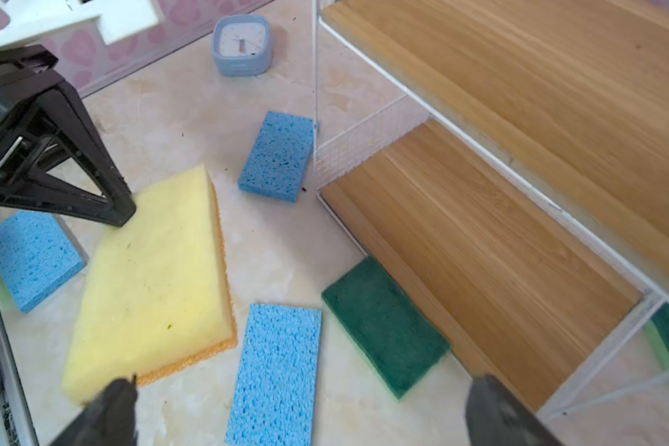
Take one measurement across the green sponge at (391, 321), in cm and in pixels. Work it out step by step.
Physical size ≈ 6.7 cm
Edges: (359, 346), (413, 304)
Size in pixels = √((413 − 359)² + (346 − 304)²) = 68 px
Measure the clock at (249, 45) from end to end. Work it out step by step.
Physical size ≈ 9.7 cm
Edges: (212, 45), (272, 45)
Size in pixels = 272 − 212 = 60 px
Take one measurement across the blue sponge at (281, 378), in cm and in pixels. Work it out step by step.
Physical size ≈ 7.4 cm
Edges: (238, 372), (315, 383)
Size in pixels = √((315 − 238)² + (383 − 372)²) = 78 px
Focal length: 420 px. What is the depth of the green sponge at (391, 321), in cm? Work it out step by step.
Depth = focal length × physical size / size in pixels = 420 × 6.7 / 68 = 41.4 cm
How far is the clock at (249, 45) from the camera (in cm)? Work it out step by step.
Depth = focal length × physical size / size in pixels = 420 × 9.7 / 60 = 67.9 cm
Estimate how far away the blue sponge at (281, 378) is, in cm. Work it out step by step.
Depth = focal length × physical size / size in pixels = 420 × 7.4 / 78 = 39.8 cm
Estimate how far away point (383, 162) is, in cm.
53.7
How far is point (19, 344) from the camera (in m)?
0.444
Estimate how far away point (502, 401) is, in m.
0.082
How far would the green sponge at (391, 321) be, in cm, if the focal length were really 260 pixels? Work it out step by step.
Depth = focal length × physical size / size in pixels = 260 × 6.7 / 68 = 25.6 cm
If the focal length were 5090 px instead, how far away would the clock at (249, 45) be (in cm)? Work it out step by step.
Depth = focal length × physical size / size in pixels = 5090 × 9.7 / 60 = 822.9 cm
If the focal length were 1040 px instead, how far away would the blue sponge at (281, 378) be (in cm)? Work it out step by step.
Depth = focal length × physical size / size in pixels = 1040 × 7.4 / 78 = 98.7 cm
